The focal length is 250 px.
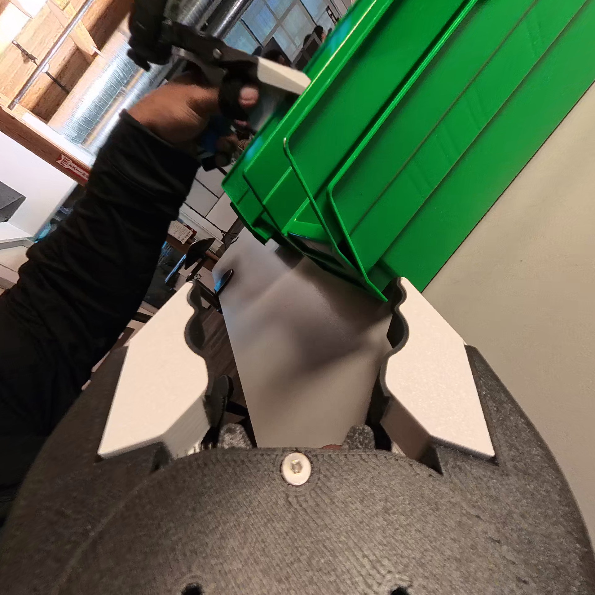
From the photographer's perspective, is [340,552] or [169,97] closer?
[340,552]

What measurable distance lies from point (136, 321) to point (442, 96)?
783 mm

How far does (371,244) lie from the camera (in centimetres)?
13.3

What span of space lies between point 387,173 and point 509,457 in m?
0.118

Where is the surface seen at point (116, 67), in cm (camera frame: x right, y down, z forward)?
(-249.6, -317.7, 345.2)

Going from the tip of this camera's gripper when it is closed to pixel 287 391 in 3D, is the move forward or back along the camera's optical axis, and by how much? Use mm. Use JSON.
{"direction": "forward", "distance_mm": 60}

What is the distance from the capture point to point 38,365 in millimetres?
292

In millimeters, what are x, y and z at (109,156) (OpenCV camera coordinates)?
(-201, -151, 267)

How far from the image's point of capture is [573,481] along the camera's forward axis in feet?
0.271

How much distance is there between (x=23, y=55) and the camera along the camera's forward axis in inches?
115.47

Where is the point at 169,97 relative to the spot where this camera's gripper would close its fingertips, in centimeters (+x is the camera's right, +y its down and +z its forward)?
(-12.7, -18.7, 9.9)

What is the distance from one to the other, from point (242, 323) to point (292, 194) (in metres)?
0.231

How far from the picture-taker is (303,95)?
17.1 centimetres

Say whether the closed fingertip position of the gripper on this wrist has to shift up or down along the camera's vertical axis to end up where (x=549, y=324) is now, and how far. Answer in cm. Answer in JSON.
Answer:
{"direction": "down", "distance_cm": 2.7}

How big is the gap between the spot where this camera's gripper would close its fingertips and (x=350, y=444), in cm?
10.8

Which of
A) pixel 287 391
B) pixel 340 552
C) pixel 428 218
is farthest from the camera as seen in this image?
pixel 287 391

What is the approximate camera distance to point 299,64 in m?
2.051

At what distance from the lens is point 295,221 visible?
191 mm

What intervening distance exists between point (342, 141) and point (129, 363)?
0.119 meters

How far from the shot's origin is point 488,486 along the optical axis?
2.06 inches

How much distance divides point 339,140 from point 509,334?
0.120 meters

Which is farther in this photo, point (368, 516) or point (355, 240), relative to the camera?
point (355, 240)

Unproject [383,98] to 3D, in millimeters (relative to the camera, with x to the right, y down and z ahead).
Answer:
(39, -90, 112)

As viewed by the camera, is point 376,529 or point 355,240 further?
point 355,240

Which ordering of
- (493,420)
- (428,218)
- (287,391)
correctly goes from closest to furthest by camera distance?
(493,420)
(428,218)
(287,391)

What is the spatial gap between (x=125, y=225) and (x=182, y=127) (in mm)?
130

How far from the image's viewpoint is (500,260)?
0.141 metres
